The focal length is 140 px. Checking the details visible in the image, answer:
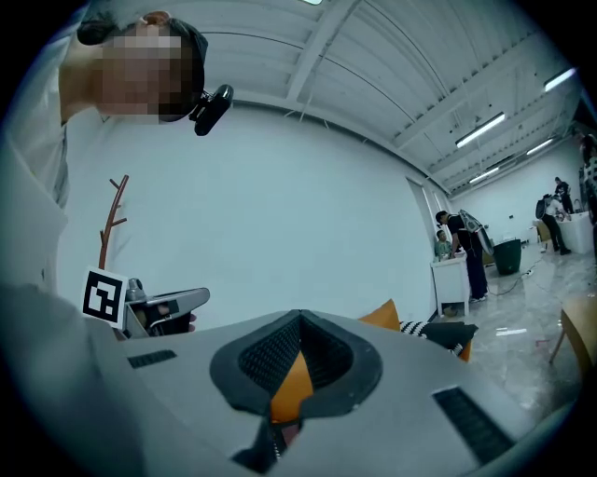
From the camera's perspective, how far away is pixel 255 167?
3.021ft

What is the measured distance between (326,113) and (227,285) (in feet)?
5.990

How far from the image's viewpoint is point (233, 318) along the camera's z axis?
2.072 feet

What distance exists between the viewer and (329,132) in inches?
55.75

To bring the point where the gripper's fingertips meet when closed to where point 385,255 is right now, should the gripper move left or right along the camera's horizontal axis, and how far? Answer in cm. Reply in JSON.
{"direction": "right", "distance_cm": 81.5}

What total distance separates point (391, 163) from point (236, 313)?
268.9 cm

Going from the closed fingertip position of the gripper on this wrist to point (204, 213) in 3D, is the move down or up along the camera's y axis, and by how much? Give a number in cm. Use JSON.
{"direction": "up", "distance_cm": 19.3}

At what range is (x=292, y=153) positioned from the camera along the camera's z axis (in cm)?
109.2

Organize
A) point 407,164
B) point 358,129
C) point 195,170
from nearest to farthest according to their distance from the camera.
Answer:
point 195,170 < point 358,129 < point 407,164

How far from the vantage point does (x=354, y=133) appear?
1.656m

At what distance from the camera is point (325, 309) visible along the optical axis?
82.6 cm

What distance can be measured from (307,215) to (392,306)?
88.6 centimetres

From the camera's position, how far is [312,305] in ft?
2.660

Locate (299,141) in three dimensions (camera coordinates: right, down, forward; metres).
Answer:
(0.005, -0.919, 1.176)

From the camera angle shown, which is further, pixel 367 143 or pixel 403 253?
pixel 367 143

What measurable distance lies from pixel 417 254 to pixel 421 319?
2.607 ft

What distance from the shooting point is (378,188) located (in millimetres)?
1447

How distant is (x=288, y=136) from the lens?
1.141 meters

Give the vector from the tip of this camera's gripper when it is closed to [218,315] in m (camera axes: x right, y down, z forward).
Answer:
(-0.405, 0.343, 0.503)

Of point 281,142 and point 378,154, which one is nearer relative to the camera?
point 281,142

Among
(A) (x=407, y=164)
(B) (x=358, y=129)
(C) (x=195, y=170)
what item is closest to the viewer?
(C) (x=195, y=170)

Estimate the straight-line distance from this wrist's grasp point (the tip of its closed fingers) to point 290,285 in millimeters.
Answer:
727

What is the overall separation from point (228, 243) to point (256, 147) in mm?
789

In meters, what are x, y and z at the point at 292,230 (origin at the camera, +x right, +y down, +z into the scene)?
(-0.044, -0.048, 0.898)

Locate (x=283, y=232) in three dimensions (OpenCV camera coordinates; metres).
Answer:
(-0.101, -0.035, 0.869)

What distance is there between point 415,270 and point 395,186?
3.740 ft

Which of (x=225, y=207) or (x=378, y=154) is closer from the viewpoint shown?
(x=225, y=207)
